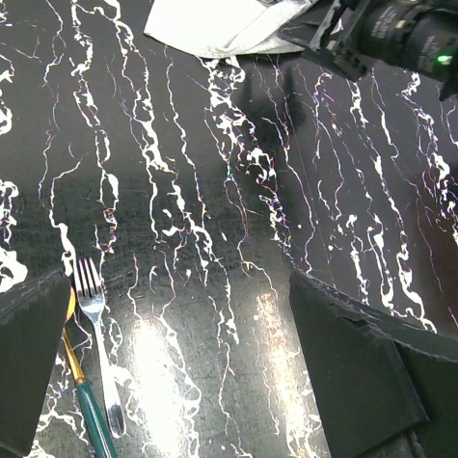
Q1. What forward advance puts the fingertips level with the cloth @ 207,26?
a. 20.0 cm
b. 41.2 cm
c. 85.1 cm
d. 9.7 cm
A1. b. 41.2 cm

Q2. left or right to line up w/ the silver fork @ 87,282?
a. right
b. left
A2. b. left

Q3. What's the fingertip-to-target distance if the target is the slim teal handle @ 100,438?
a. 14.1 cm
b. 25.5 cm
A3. b. 25.5 cm

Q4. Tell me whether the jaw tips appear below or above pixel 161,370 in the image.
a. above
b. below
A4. a. above

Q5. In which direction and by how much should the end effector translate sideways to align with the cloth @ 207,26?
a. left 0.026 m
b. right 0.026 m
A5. b. right 0.026 m

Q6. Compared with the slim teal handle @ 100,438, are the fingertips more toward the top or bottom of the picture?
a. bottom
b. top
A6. b. top

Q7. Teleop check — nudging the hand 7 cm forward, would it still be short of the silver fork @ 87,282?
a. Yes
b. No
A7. a. Yes

